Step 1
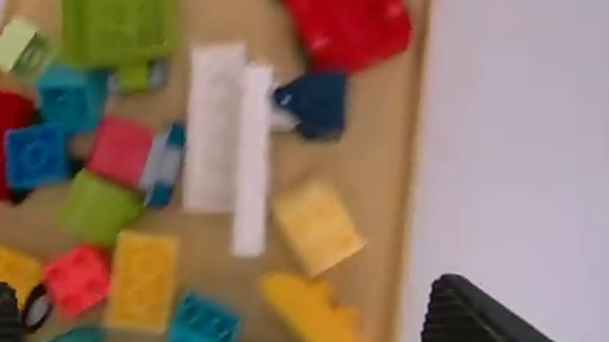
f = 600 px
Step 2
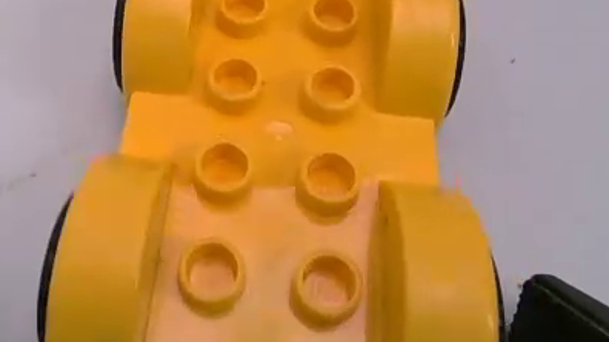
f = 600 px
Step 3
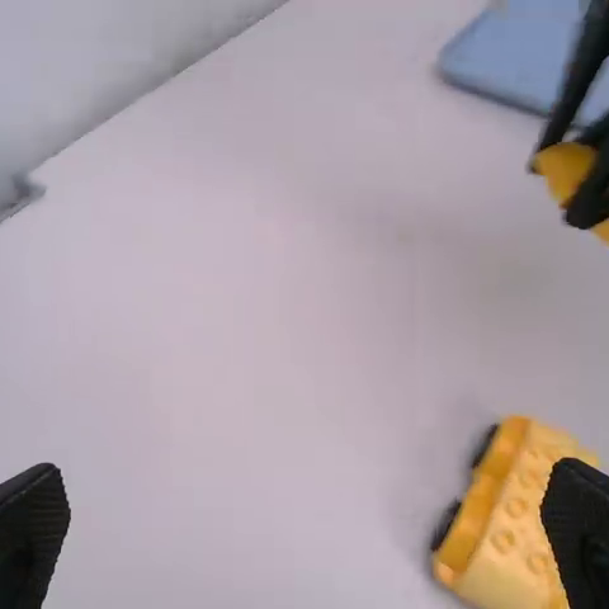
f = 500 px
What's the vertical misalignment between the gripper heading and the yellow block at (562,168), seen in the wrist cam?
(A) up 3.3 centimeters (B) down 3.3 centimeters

A

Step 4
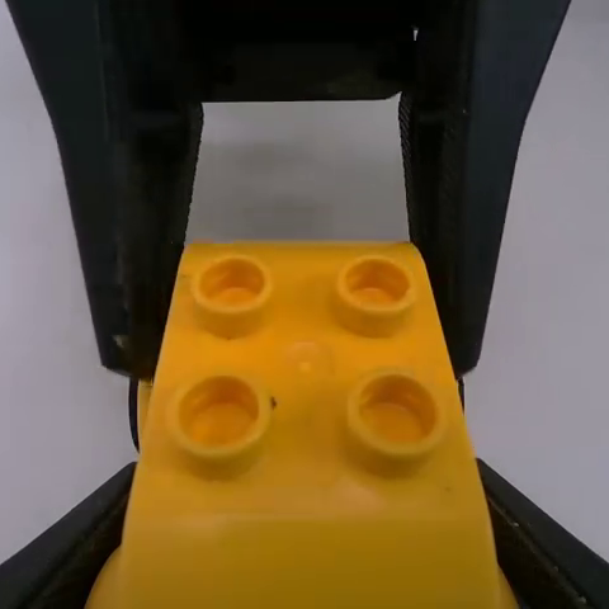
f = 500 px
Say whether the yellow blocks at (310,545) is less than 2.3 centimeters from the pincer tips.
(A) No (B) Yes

A

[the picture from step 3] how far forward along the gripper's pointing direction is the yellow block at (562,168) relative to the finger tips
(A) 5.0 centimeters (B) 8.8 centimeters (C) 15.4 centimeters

C

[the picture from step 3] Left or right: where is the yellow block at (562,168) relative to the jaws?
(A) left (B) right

B

